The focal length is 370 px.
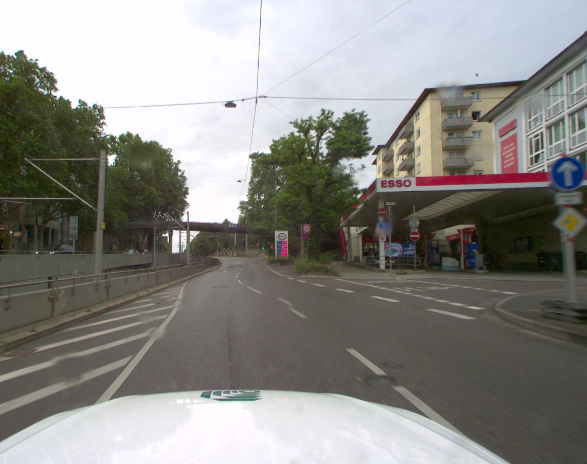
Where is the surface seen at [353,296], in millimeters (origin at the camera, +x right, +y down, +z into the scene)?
(1854, 2157, 12776)

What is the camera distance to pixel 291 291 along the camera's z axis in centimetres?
1525

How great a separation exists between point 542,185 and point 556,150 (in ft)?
32.6

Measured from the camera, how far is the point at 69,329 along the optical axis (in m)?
7.12

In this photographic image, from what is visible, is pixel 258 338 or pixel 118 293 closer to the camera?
pixel 258 338

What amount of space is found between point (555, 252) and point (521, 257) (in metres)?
6.64

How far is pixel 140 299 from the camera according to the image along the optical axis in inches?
508

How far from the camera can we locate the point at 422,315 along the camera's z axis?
9027 mm

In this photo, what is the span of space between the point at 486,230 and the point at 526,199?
492 inches

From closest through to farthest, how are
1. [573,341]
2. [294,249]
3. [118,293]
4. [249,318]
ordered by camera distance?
[573,341] < [249,318] < [118,293] < [294,249]

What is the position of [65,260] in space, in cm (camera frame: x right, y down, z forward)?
(-1628, 193, 2354)

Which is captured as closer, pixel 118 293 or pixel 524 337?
pixel 524 337

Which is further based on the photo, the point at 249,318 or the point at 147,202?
the point at 147,202

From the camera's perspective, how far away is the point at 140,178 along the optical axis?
63438mm

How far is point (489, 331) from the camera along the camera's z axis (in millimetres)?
7108

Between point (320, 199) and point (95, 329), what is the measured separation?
71.6ft

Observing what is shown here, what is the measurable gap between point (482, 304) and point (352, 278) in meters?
11.7

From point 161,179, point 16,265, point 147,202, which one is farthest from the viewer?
point 161,179

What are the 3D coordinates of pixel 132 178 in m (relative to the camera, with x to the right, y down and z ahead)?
(-30.10, -9.82, 64.49)

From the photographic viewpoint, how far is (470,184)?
26.8 meters

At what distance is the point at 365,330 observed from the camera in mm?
7298

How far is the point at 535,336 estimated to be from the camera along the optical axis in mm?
6757

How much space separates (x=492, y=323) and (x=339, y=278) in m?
13.8
